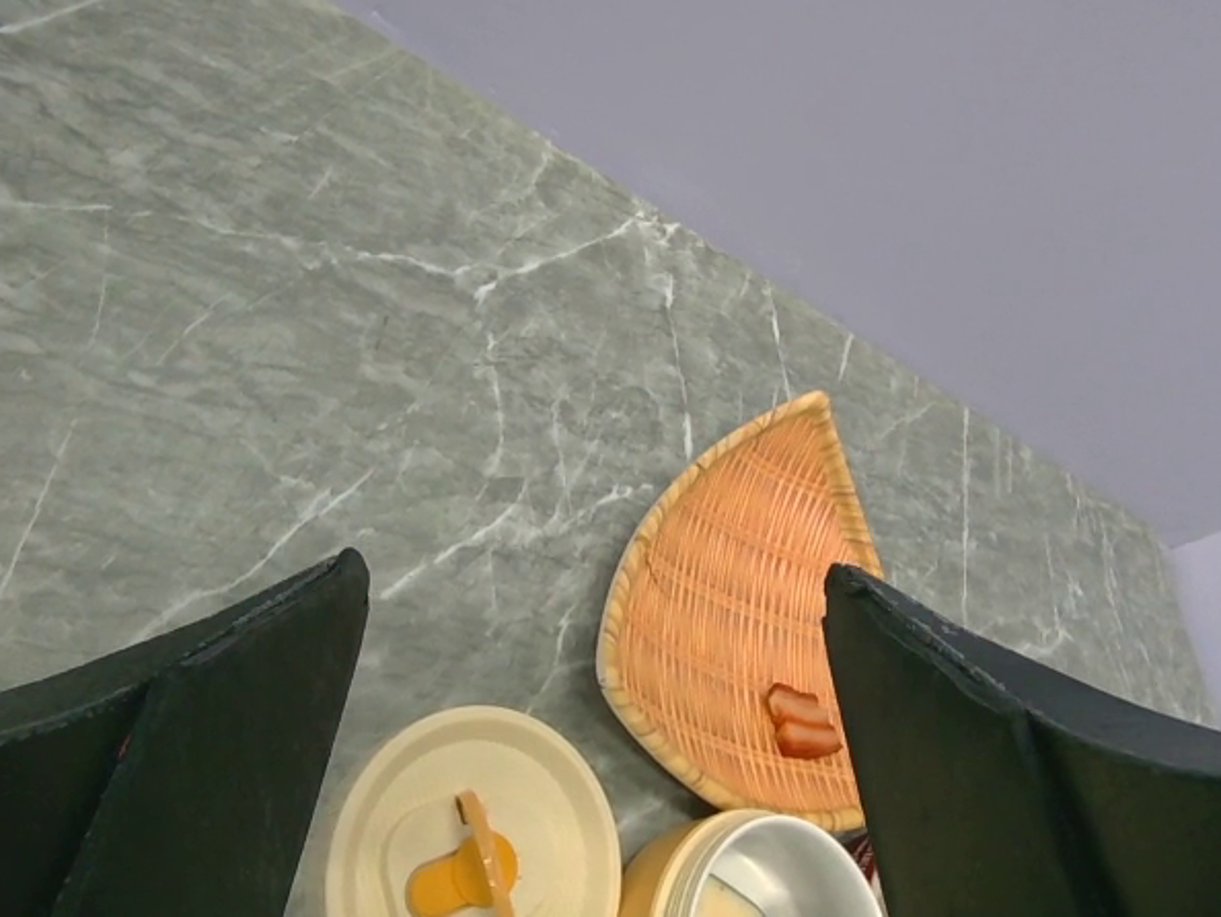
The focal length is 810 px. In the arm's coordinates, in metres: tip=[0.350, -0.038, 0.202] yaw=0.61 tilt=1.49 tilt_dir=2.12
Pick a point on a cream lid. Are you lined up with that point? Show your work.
Cream lid: at (556, 807)
Where the gripper would land if lowered straight down: (293, 777)
Offset right in the picture ≈ 0.098 m
Offset up in the picture ≈ 0.001 m
Picture right, in the arm's axes = (cos(yaw), sin(yaw)) = (cos(0.61), sin(0.61)) = (0.820, 0.573)
Picture up, in the arm's axes = (-sin(yaw), cos(yaw)) = (-0.573, 0.820)
Move = offset right × picture right + offset up × picture up = 0.098 × (0.820, 0.573) + 0.001 × (-0.573, 0.820) = (0.080, 0.057) m
Goal = tip + move = (0.350, -0.038) + (0.080, 0.057) = (0.430, 0.019) m
Length of the move = √(0.080² + 0.057²) = 0.098 m
Lined up (within 0.02 m)? 0.098 ≥ 0.02, so no
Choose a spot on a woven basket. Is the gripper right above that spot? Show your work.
Woven basket: at (720, 580)
Where the gripper would land if lowered straight down: (293, 777)
Offset right in the picture ≈ 0.189 m
Offset up in the picture ≈ 0.127 m
Picture right, in the arm's axes = (cos(yaw), sin(yaw)) = (cos(0.61), sin(0.61)) = (0.820, 0.573)
Picture up, in the arm's axes = (-sin(yaw), cos(yaw)) = (-0.573, 0.820)
Move = offset right × picture right + offset up × picture up = 0.189 × (0.820, 0.573) + 0.127 × (-0.573, 0.820) = (0.082, 0.212) m
Goal = tip + move = (0.350, -0.038) + (0.082, 0.212) = (0.432, 0.174) m
Length of the move = √(0.082² + 0.212²) = 0.227 m
Lined up (within 0.02 m)? 0.227 ≥ 0.02, so no
